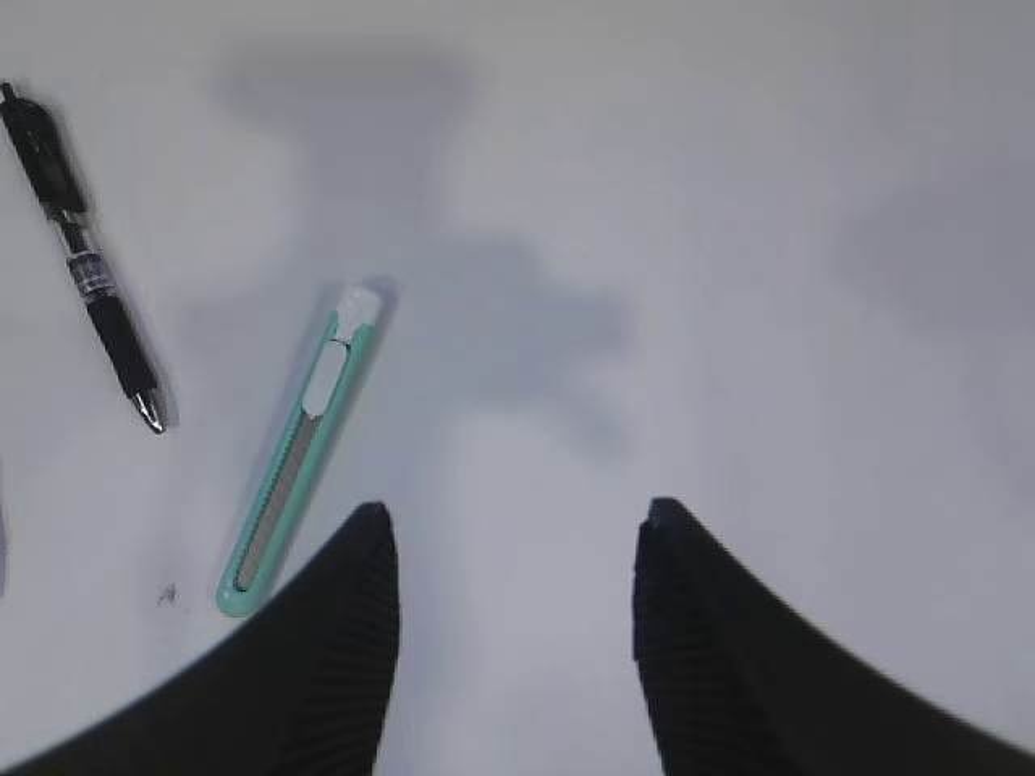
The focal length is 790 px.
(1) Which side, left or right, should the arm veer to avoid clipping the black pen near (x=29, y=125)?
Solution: right
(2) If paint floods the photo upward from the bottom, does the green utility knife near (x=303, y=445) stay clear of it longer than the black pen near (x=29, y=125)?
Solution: no
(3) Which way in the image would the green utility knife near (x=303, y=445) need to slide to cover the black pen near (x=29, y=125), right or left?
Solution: left
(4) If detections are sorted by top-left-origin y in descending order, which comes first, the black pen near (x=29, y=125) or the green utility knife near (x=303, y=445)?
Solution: the green utility knife
